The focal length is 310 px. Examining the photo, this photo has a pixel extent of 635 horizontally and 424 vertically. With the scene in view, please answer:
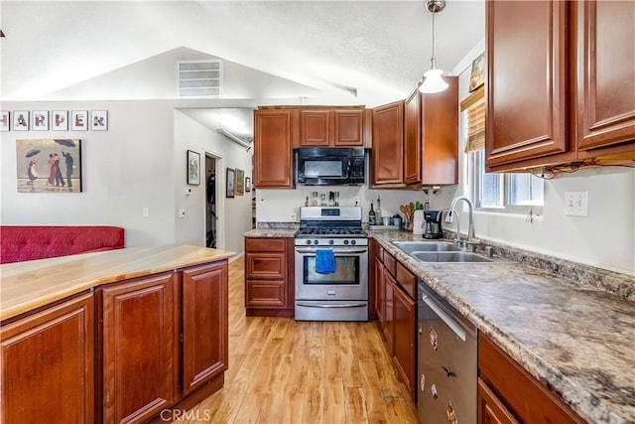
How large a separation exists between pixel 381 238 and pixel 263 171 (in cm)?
158

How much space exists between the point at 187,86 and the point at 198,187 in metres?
1.46

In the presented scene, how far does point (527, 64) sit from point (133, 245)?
438 cm

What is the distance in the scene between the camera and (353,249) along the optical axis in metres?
3.14

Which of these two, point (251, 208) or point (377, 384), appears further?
point (251, 208)

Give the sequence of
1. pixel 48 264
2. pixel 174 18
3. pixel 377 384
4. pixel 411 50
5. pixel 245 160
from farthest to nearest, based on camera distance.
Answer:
pixel 245 160 → pixel 174 18 → pixel 411 50 → pixel 377 384 → pixel 48 264

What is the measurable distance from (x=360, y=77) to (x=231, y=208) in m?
3.75

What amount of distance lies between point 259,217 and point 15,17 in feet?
10.2

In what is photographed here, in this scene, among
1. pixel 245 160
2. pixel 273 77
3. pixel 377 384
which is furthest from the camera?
pixel 245 160

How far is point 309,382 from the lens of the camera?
6.95 feet

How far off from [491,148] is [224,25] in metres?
2.87

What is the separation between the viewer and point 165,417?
5.53ft

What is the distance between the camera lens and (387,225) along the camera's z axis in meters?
3.75

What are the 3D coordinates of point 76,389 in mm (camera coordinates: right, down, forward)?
(-970, 716, 1246)

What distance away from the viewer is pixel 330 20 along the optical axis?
7.97 ft

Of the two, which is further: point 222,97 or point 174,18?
point 222,97

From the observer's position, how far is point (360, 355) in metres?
2.48

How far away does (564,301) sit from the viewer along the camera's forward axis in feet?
3.41

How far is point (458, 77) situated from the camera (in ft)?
8.61

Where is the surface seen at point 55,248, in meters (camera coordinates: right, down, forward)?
(-3.15, 0.44, 3.71)

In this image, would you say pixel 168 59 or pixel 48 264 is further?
pixel 168 59

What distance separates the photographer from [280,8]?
8.09 feet

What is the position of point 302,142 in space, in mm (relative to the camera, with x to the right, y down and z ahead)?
(-174, -788, 3508)
